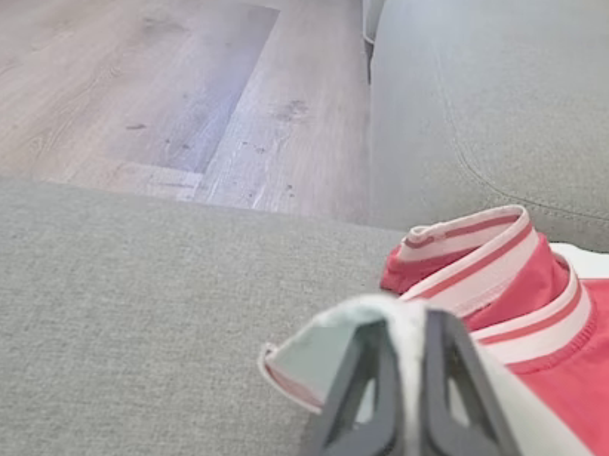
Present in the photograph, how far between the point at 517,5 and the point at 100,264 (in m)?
0.923

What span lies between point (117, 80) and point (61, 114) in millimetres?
220

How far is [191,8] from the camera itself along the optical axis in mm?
2136

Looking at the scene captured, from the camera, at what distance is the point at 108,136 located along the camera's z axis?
132.3cm

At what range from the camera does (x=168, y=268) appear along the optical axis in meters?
0.321

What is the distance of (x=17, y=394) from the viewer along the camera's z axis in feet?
0.796

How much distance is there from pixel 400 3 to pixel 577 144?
720mm

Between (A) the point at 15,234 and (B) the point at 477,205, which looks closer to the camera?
(A) the point at 15,234

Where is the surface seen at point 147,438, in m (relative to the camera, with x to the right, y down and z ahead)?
(-0.048, 0.066, 0.230)

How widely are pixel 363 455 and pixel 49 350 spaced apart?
21.0cm

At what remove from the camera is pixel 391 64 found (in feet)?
3.560

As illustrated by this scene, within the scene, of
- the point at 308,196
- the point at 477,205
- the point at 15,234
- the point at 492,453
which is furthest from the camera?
the point at 308,196

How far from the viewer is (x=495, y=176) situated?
582 millimetres

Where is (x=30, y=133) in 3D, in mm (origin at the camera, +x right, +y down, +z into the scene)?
(-448, -154, 1287)

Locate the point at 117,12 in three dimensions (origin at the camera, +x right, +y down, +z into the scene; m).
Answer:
(-0.469, -0.551, 1.979)

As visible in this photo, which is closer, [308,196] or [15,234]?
[15,234]

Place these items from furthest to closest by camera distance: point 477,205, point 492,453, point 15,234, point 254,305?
point 477,205
point 15,234
point 254,305
point 492,453

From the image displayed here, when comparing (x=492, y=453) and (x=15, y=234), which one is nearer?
(x=492, y=453)

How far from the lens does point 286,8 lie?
7.660 feet

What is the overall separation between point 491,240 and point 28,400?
0.180m

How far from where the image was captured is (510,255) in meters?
0.288

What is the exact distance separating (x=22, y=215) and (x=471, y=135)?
40.6 centimetres

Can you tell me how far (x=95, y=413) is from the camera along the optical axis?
0.238 meters
